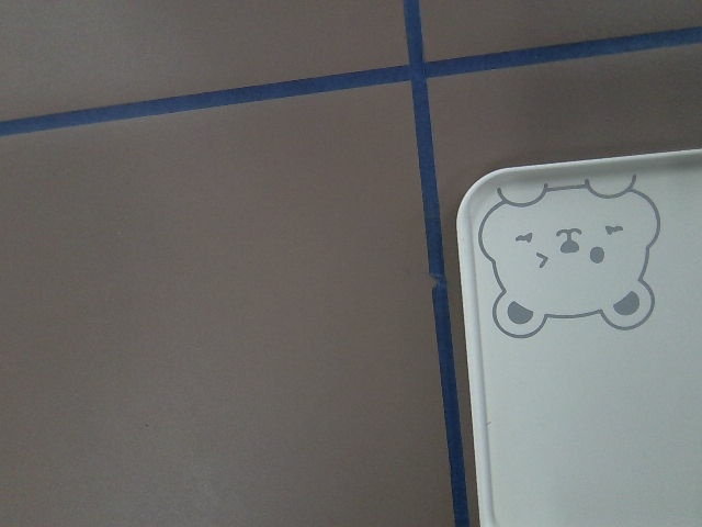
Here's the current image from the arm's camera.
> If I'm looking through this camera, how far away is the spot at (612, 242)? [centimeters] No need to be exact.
33
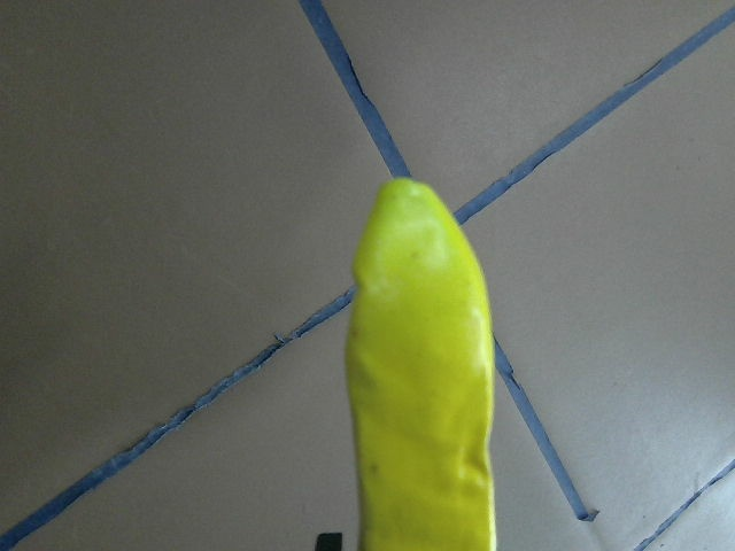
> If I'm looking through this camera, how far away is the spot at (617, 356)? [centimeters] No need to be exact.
41
